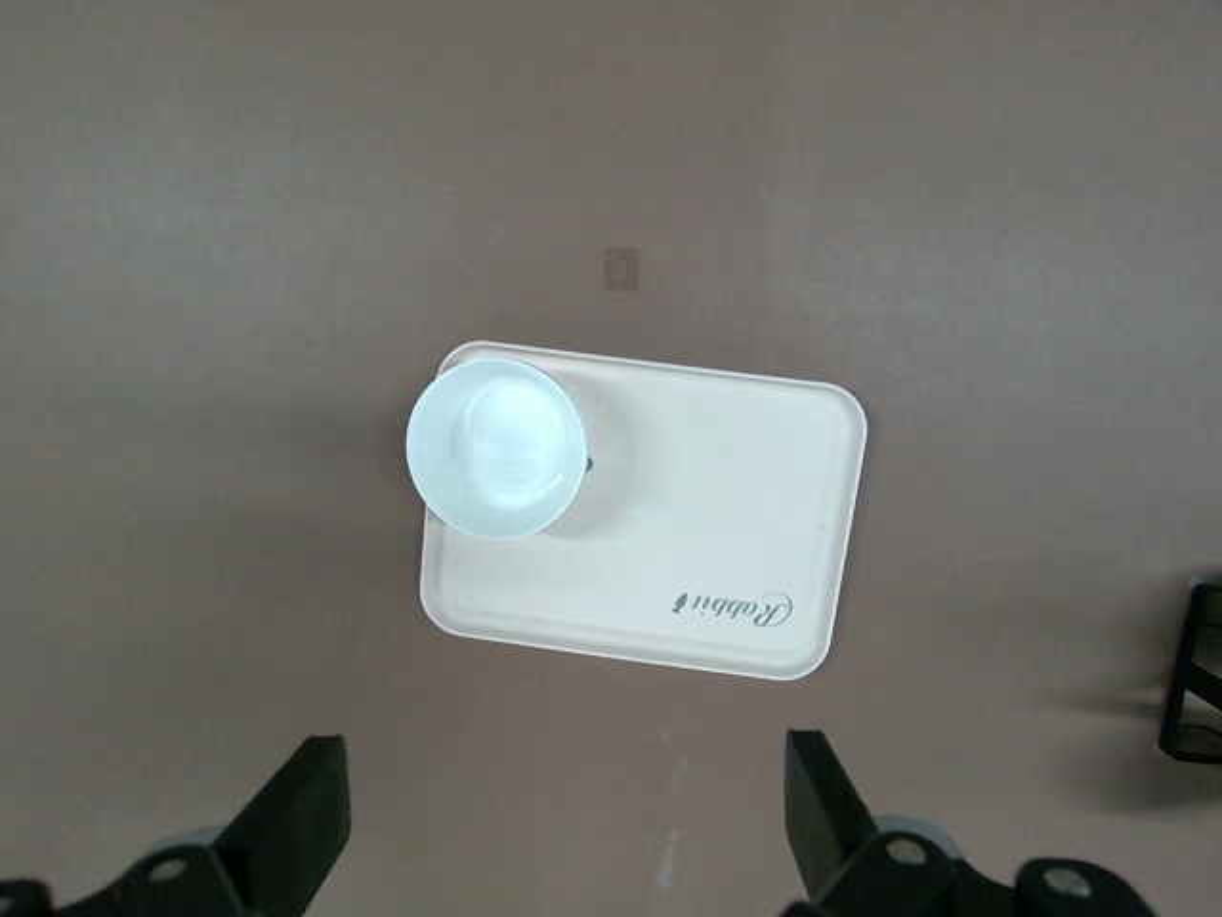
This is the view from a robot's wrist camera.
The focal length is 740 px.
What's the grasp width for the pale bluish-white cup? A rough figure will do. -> 12 cm
